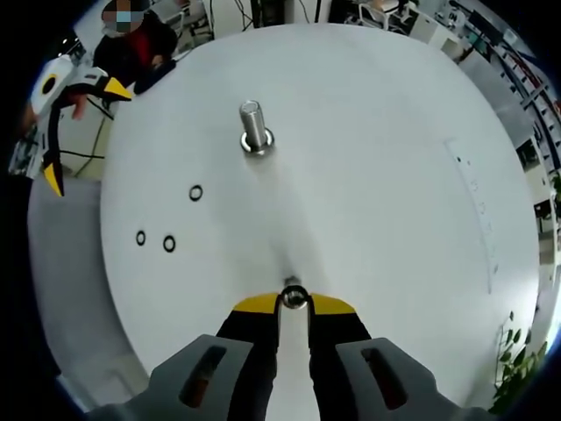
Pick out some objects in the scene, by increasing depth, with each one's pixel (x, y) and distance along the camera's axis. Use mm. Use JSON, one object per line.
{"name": "silver metal bolt", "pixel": [294, 296], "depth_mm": 122}
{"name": "silver metal bolt", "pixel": [257, 139], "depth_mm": 169}

